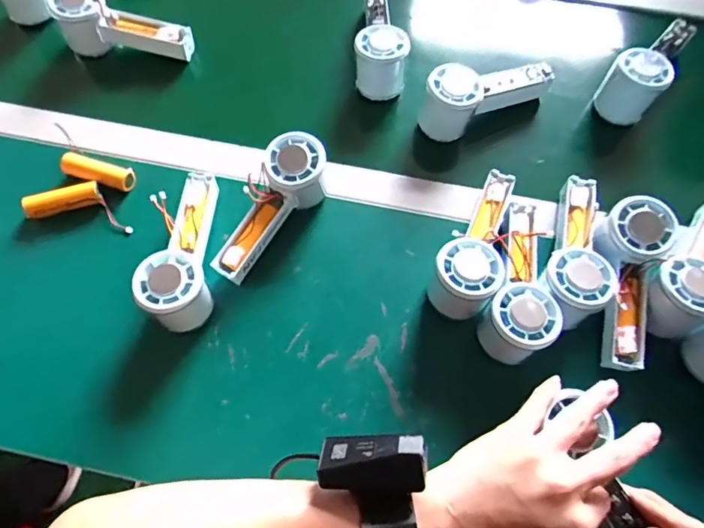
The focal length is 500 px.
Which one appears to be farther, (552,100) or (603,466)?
(552,100)

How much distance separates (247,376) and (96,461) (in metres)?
0.143

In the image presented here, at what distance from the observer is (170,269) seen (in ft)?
1.390

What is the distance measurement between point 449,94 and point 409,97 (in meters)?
0.086

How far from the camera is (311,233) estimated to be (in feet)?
1.641

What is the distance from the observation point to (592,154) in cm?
60.5

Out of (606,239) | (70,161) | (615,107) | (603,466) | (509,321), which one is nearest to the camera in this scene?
(603,466)

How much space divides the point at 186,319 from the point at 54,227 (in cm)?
18.2

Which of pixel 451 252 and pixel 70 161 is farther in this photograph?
pixel 70 161

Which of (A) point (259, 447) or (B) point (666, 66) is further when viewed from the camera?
(B) point (666, 66)

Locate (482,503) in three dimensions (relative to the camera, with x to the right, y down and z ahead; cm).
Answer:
(8.4, 15.5, 32.1)

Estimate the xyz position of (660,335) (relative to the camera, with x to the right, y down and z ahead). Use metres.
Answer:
(0.285, 0.066, 0.460)

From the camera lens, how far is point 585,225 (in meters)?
0.478

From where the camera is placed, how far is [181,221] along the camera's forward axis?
1.529ft

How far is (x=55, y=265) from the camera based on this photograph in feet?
1.572

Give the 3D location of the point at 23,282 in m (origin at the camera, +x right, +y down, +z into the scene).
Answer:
(-0.308, 0.017, 0.466)

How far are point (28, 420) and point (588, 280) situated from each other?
0.497m

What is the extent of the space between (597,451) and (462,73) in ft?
1.231

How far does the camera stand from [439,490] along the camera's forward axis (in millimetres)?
332

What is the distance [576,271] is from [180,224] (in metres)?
0.356

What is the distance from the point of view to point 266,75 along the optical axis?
0.594 m

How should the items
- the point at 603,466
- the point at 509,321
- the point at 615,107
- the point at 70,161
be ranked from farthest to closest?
the point at 615,107 → the point at 70,161 → the point at 509,321 → the point at 603,466

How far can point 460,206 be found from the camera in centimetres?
50.8
